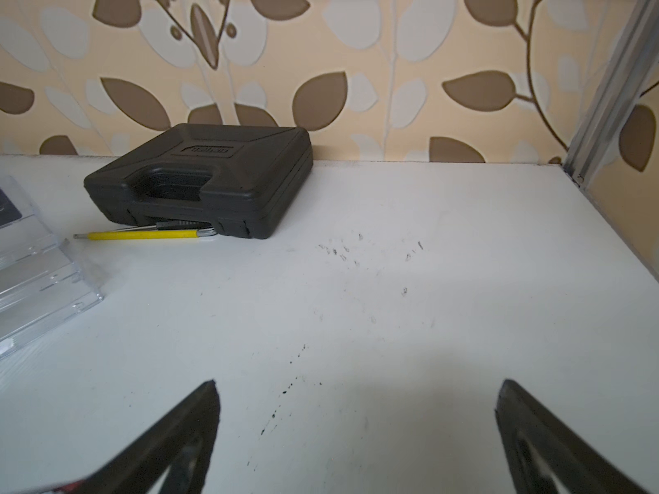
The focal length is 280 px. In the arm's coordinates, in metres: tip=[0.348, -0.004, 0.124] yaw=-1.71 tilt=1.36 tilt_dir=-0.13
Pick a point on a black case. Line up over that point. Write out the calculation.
Black case: pixel (208, 175)
Where the gripper would land: (362, 490)
Offset right in the picture ≈ -0.181 m
Offset up in the picture ≈ 0.262 m
Picture right, in the arm's axes = (cos(yaw), sin(yaw)) = (cos(-1.71), sin(-1.71)) = (-0.139, -0.990)
Picture up, in the arm's axes = (-sin(yaw), cos(yaw)) = (0.990, -0.139)
Move = offset right × picture right + offset up × picture up = -0.181 × (-0.139, -0.990) + 0.262 × (0.990, -0.139) = (0.285, 0.143) m
Goal = tip + move = (0.348, -0.004) + (0.285, 0.143) = (0.633, 0.139) m
Distance to move = √(0.285² + 0.143²) = 0.319 m
Lined up to begin with (within 0.02 m)? 0.319 ≥ 0.02, so no
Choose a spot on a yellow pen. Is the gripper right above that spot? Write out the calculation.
Yellow pen: pixel (144, 236)
Where the gripper would land: (362, 490)
Offset right in the picture ≈ -0.266 m
Offset up in the picture ≈ 0.225 m
Picture right, in the arm's axes = (cos(yaw), sin(yaw)) = (cos(-1.71), sin(-1.71)) = (-0.139, -0.990)
Picture up, in the arm's axes = (-sin(yaw), cos(yaw)) = (0.990, -0.139)
Move = offset right × picture right + offset up × picture up = -0.266 × (-0.139, -0.990) + 0.225 × (0.990, -0.139) = (0.260, 0.232) m
Goal = tip + move = (0.348, -0.004) + (0.260, 0.232) = (0.608, 0.228) m
Distance to move = √(0.260² + 0.232²) = 0.348 m
Lined up (within 0.02 m)? 0.348 ≥ 0.02, so no
